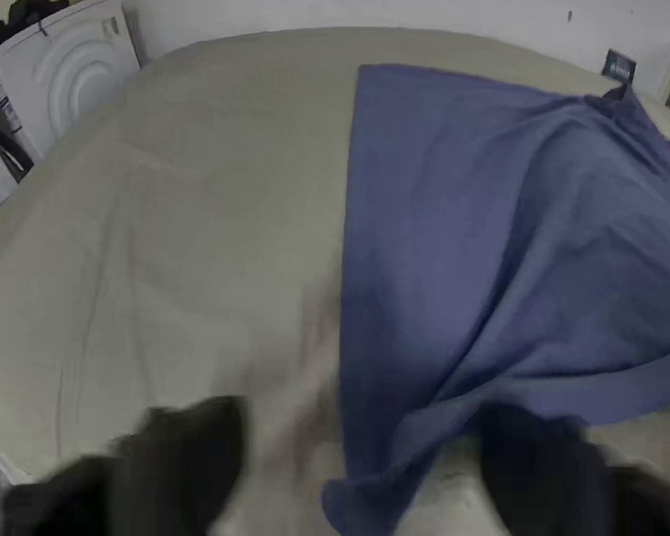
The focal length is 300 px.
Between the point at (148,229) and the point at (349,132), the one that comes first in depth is the point at (148,229).
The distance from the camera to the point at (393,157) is 23.0 cm.
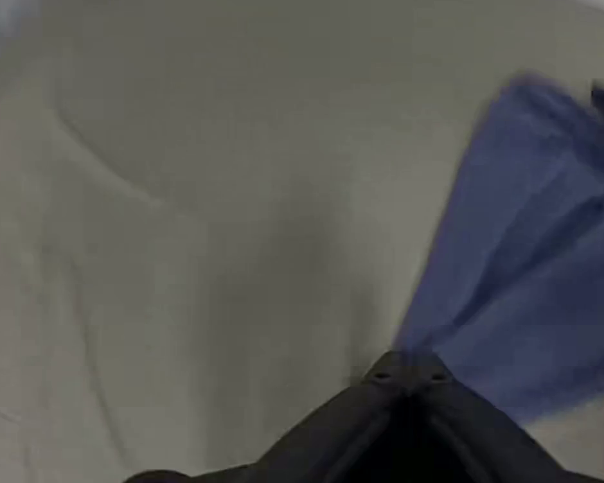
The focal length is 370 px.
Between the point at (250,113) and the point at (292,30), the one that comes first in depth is the point at (250,113).
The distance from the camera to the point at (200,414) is 20.3 cm.
